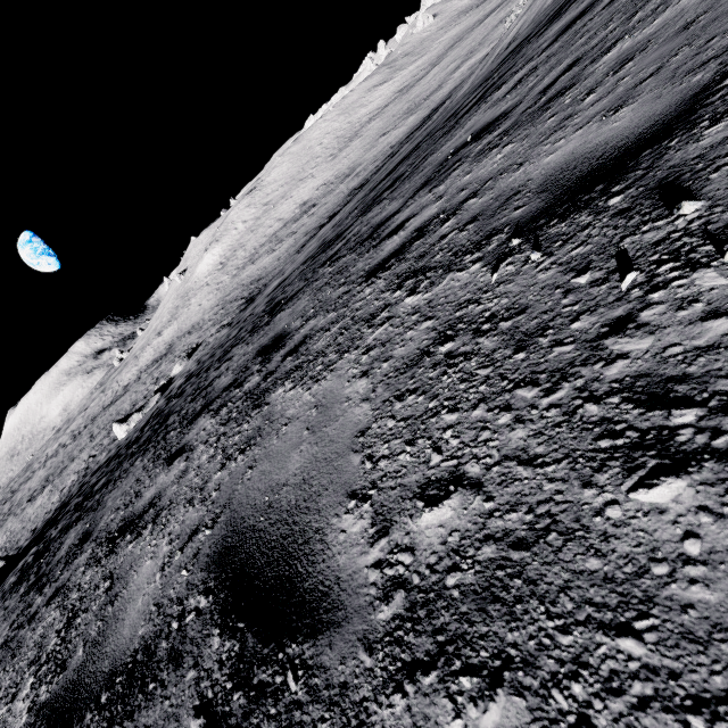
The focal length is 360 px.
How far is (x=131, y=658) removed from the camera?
6.26ft

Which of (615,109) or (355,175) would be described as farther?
(355,175)

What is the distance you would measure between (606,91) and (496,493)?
121 inches

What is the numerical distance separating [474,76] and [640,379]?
1677 cm

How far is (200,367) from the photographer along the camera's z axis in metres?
14.8

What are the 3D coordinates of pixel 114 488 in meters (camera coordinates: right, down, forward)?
(-4.87, 2.43, 7.11)

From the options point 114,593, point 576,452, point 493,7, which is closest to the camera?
point 576,452

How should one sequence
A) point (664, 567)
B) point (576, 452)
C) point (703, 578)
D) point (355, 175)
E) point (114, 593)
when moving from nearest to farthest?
point (703, 578), point (664, 567), point (576, 452), point (114, 593), point (355, 175)

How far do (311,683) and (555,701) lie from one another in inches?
27.4

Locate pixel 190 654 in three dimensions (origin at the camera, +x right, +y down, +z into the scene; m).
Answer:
(-0.74, 1.24, 1.55)

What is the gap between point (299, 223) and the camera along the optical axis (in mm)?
43625

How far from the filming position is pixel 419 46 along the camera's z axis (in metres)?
68.0

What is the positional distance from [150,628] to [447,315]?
2.35 meters

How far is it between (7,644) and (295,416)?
16.8ft

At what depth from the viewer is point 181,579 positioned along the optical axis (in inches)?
83.5

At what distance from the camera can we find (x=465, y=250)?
2439 millimetres

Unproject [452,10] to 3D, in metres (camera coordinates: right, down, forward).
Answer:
(17.42, -69.80, 71.94)

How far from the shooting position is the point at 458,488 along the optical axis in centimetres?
113

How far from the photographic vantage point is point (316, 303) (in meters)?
5.09

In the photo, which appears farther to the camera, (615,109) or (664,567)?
(615,109)

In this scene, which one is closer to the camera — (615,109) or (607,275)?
(607,275)

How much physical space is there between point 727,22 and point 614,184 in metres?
1.35

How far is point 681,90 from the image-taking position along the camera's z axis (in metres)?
1.83
